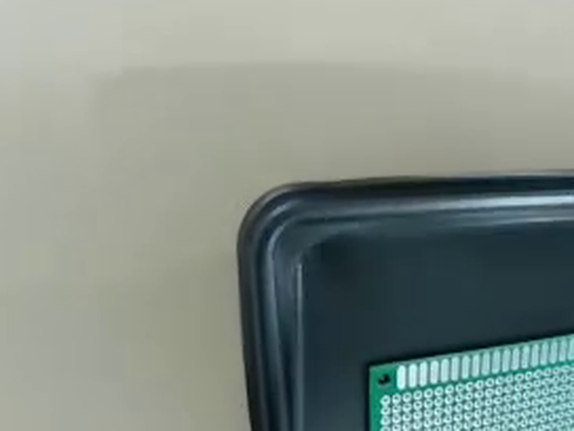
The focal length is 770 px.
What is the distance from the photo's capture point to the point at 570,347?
0.16 metres

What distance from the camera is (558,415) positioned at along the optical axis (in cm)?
16.2

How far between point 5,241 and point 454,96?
0.10 meters

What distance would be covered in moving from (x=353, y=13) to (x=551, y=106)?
0.05m

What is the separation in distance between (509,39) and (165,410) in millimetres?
109

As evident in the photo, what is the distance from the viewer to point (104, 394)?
15.9 cm

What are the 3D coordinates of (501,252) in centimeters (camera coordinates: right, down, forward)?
(4.3, 0.7, 14.9)

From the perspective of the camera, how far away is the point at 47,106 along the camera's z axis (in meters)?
0.14

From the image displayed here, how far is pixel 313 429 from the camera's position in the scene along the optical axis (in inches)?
6.02

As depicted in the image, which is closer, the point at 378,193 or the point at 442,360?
the point at 378,193

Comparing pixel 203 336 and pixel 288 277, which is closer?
pixel 288 277

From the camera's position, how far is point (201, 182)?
15.0 centimetres

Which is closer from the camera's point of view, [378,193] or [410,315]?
[378,193]

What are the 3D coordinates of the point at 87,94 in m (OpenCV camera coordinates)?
(-0.038, -0.024, 0.143)

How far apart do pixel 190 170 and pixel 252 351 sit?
4.6 centimetres

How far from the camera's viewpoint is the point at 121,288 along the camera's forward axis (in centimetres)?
15.4

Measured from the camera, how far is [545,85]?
154 mm

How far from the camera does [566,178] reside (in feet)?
0.39

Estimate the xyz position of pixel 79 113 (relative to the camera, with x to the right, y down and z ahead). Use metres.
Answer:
(-0.040, -0.020, 0.144)

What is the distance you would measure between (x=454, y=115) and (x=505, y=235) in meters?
0.03

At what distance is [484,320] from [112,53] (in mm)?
91
